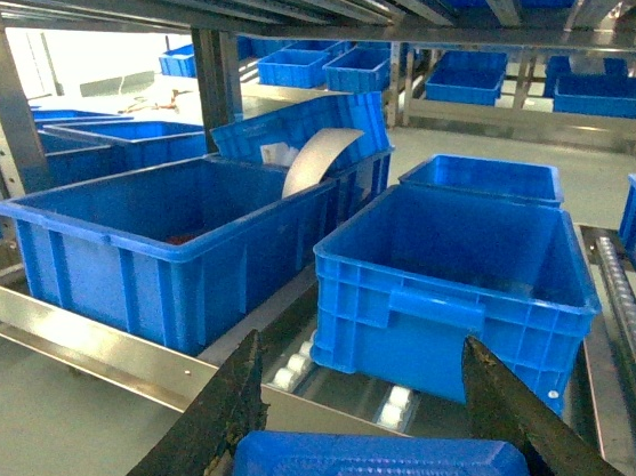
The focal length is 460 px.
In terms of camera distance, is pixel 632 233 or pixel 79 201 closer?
pixel 79 201

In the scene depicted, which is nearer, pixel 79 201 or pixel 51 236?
pixel 51 236

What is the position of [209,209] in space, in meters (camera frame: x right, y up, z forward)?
(-0.251, 0.066, 1.066)

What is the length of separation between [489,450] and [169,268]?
0.525m

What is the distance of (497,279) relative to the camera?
877mm

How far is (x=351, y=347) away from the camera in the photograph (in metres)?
0.568

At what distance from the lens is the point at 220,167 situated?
1035 millimetres

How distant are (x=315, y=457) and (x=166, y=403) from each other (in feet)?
2.063

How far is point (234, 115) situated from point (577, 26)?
0.868 m

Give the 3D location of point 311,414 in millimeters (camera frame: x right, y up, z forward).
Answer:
(-8, -199, 511)

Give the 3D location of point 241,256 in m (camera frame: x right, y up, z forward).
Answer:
(-0.110, -0.026, 0.657)

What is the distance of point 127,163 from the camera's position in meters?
1.197

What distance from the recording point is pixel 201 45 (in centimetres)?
121.0

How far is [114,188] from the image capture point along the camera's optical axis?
830 mm

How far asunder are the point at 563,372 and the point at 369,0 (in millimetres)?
848

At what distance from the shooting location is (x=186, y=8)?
998mm

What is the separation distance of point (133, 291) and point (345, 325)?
27.8cm

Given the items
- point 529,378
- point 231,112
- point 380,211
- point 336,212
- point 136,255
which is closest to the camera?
point 529,378

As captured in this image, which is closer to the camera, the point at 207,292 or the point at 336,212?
the point at 207,292

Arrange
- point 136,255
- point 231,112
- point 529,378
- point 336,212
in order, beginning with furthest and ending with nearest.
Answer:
point 231,112 → point 336,212 → point 136,255 → point 529,378

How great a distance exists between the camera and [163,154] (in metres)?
1.278

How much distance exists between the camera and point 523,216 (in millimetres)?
832

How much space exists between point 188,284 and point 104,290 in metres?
0.147
